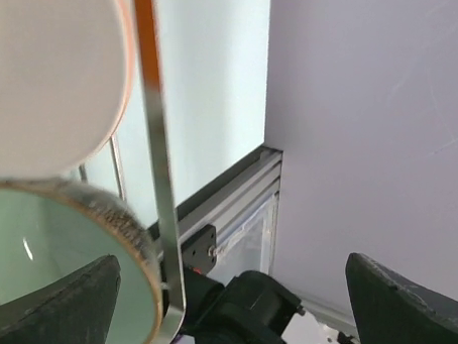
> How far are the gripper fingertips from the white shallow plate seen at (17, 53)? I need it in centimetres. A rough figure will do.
11 cm
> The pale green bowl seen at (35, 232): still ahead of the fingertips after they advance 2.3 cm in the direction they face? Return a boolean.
true
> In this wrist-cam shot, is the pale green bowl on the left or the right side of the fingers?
left
